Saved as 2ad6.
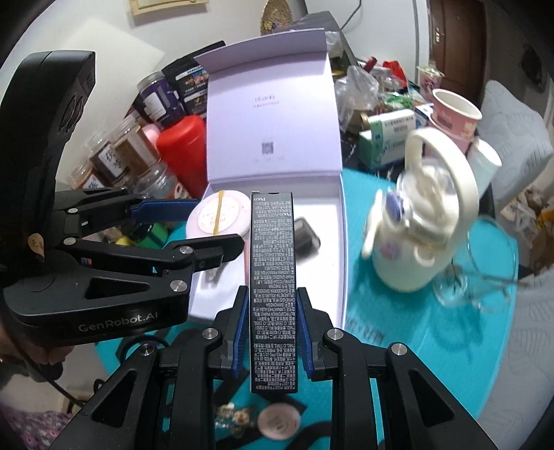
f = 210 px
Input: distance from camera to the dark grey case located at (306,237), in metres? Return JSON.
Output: {"estimate_m": 0.272}
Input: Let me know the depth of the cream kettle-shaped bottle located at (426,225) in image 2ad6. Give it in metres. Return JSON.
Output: {"estimate_m": 0.138}
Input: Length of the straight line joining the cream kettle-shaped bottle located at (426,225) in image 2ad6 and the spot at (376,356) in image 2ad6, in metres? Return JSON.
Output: {"estimate_m": 0.122}
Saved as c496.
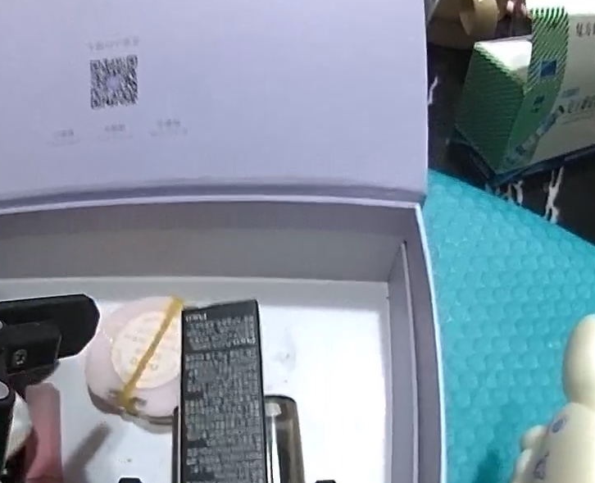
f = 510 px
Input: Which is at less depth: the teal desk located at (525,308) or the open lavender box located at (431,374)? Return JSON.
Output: {"estimate": "open lavender box"}
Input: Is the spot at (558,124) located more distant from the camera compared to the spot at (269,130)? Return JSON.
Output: {"estimate": true}
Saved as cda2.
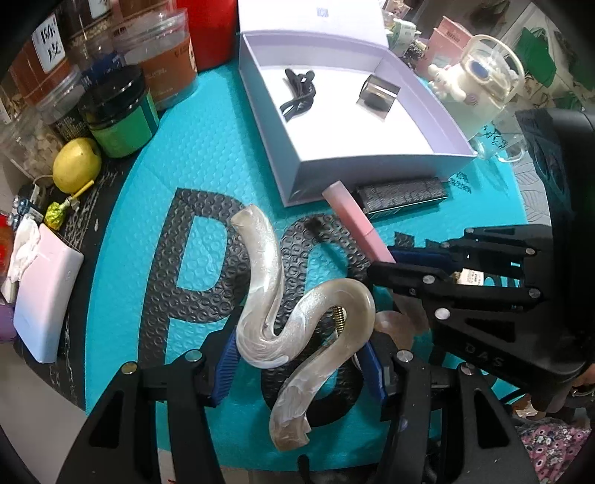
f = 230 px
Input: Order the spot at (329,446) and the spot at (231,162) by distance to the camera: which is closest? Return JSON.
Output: {"estimate": "spot at (329,446)"}
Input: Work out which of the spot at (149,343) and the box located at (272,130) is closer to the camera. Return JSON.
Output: {"estimate": "spot at (149,343)"}
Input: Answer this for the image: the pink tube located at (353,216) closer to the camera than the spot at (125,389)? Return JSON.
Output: {"estimate": false}
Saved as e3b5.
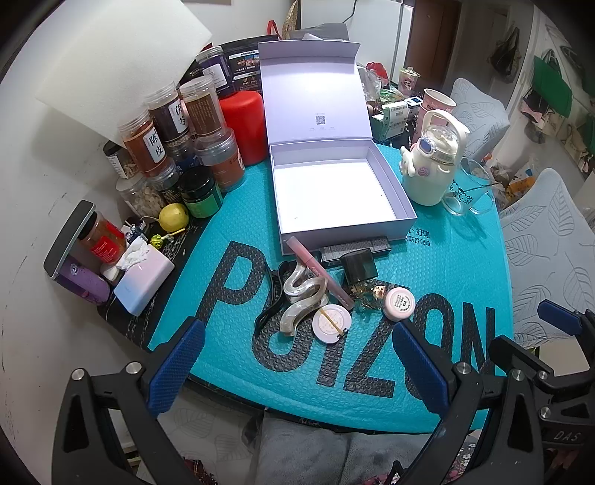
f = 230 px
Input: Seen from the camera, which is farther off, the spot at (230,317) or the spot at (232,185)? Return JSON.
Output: {"estimate": "spot at (232,185)"}
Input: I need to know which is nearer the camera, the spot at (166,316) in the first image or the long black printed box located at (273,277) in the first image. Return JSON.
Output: {"estimate": "spot at (166,316) in the first image"}
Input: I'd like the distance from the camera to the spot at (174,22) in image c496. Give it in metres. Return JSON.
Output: {"estimate_m": 0.169}
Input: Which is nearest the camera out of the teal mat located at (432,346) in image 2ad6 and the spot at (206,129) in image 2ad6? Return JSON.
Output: {"estimate": "teal mat located at (432,346) in image 2ad6"}
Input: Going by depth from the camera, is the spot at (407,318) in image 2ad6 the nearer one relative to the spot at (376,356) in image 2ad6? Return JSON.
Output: {"estimate": false}
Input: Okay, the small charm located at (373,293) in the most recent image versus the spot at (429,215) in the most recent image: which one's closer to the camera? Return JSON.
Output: {"estimate": "small charm located at (373,293) in the most recent image"}
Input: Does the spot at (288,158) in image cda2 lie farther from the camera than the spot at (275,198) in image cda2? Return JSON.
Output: {"estimate": false}
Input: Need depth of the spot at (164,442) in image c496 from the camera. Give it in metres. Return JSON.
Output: {"estimate_m": 0.180}
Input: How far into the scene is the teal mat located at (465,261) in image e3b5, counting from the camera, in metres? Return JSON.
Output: {"estimate_m": 0.349}
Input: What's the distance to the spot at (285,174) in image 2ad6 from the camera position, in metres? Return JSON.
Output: {"estimate_m": 0.314}
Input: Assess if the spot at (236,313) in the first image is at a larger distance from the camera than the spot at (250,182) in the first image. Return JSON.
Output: {"estimate": false}
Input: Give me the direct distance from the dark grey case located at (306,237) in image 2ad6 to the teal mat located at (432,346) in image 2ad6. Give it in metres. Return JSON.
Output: {"estimate_m": 0.230}
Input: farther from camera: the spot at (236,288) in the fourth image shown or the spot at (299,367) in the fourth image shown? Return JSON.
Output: {"estimate": "spot at (236,288) in the fourth image shown"}
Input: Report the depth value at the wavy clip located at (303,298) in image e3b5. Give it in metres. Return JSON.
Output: {"estimate_m": 0.307}
